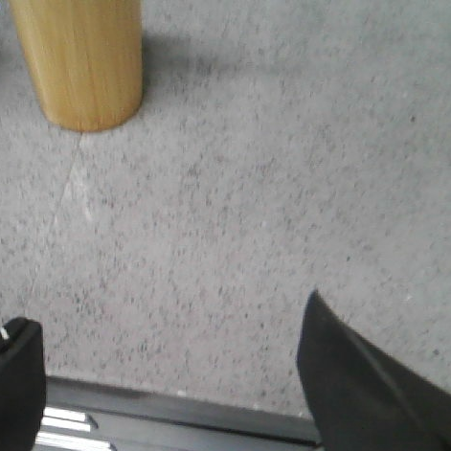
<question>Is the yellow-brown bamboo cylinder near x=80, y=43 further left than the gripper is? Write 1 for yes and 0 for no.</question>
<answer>1</answer>
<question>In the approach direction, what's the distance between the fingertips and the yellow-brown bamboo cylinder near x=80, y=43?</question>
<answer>Approx. 19.9 centimetres.</answer>
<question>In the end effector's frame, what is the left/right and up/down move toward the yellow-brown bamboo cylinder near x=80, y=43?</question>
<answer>5.1 centimetres left; 7.0 centimetres up.</answer>
